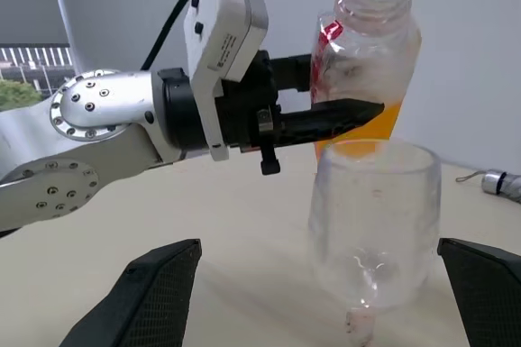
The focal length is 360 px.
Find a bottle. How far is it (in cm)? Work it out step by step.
Position in the image: (365, 63)
Endpoints: (311, 78), (410, 78)
Apparent size = 410 − 311 = 99 px
True size ≈ 5.9 cm
Distance = focal length × true size / apparent size = 360 × 5.9 / 99 = 21.5 cm
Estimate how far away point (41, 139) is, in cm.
19.9
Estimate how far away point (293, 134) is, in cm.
21.6
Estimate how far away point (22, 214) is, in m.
0.21
